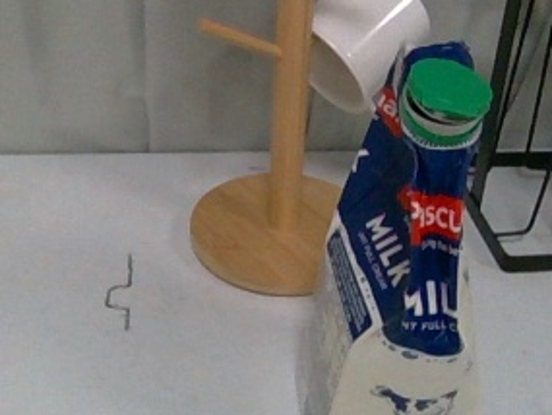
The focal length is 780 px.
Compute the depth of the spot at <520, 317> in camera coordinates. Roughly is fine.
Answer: 48cm from the camera.
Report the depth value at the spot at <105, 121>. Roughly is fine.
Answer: Roughly 58cm.
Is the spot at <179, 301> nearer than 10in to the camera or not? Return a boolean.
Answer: False
